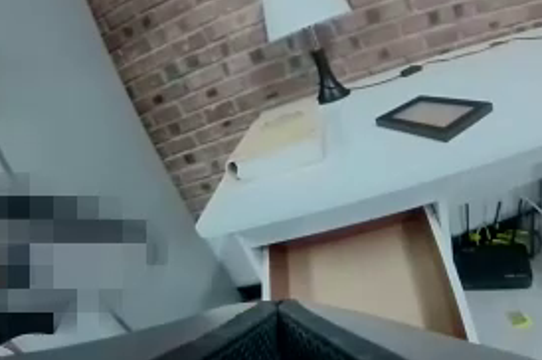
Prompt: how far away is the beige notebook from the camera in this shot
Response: 19.1 inches from the camera.

